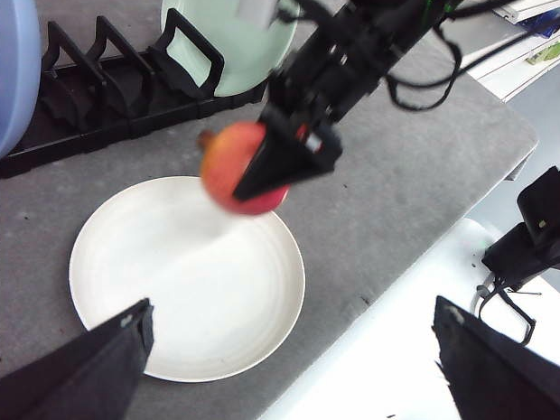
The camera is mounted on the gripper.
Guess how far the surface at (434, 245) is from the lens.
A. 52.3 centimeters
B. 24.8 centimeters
A
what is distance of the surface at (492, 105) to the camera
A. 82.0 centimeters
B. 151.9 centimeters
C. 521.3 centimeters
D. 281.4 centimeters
A
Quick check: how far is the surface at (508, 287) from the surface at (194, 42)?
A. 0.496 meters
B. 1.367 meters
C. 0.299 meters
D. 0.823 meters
A
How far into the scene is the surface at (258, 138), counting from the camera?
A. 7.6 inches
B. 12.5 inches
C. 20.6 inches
B
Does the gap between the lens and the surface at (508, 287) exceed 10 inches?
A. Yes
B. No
A
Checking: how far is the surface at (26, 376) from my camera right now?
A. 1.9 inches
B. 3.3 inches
B
